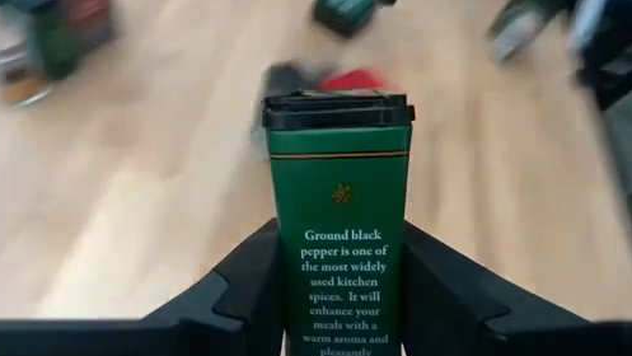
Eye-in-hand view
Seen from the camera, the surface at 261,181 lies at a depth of 37.0 centimeters.
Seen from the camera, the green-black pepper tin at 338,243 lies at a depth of 8.5 centimeters.
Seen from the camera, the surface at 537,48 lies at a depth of 62.1 centimeters.
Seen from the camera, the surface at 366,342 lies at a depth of 9.0 centimeters.
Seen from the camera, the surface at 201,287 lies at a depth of 6.7 centimeters.
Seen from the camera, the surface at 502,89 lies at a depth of 54.2 centimeters.
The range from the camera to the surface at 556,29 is 66.8 centimeters.
